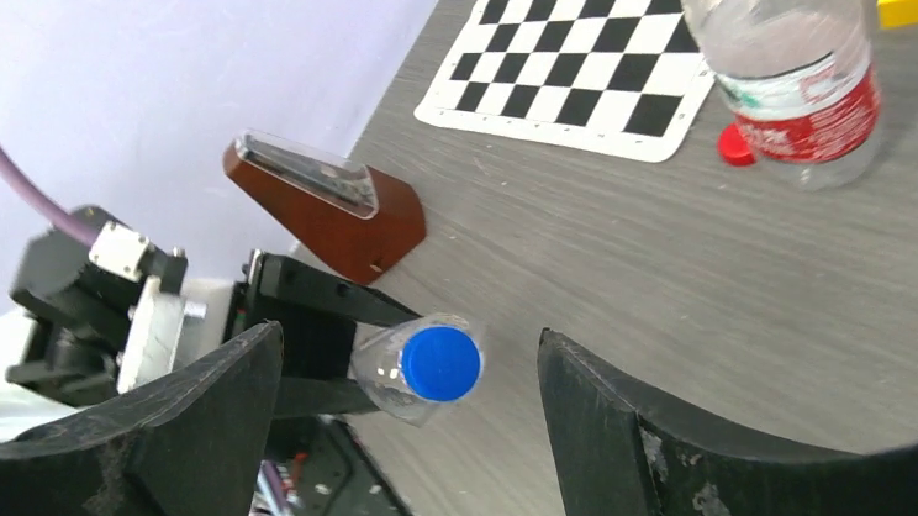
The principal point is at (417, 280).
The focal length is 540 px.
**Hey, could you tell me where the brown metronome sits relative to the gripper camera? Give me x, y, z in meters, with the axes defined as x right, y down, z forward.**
(-0.075, -0.074, 0.516)

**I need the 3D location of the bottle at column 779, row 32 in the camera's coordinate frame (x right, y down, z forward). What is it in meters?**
(0.152, -0.104, 0.222)

